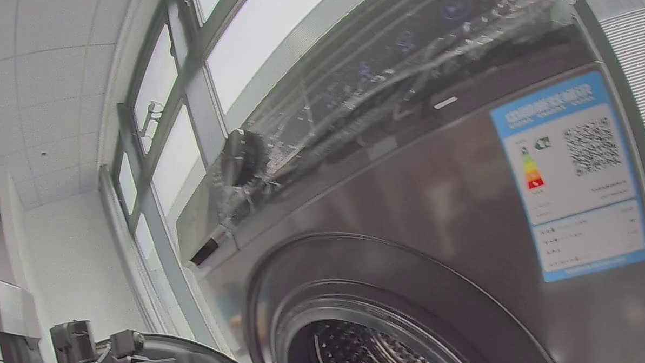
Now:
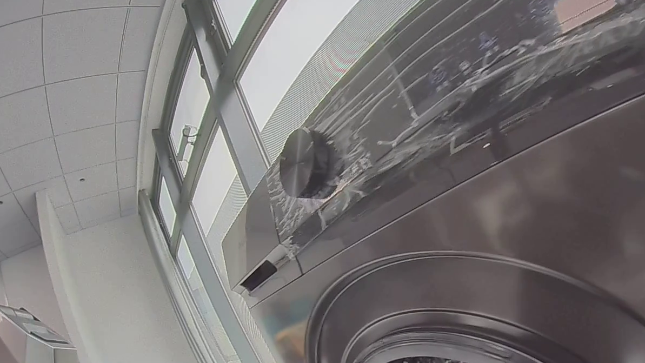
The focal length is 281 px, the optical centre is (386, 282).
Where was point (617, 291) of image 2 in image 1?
[461, 267]
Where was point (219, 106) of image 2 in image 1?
[186, 84]
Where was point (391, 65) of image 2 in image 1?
[302, 83]
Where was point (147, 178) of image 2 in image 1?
[109, 153]
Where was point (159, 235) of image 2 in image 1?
[118, 212]
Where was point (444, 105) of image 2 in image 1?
[330, 120]
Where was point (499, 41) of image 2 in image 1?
[372, 69]
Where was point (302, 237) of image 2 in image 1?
[237, 218]
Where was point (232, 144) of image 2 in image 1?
[195, 123]
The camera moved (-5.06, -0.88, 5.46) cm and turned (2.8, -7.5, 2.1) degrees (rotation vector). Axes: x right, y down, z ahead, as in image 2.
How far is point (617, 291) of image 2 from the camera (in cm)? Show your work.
Same point in image 1: (461, 267)
Lens distortion: too large to triangulate
Depth by eye ~ 12.6 cm
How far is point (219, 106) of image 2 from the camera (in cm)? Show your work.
Same point in image 1: (186, 84)
Lens distortion: too large to triangulate
Depth by eye ~ 123.8 cm
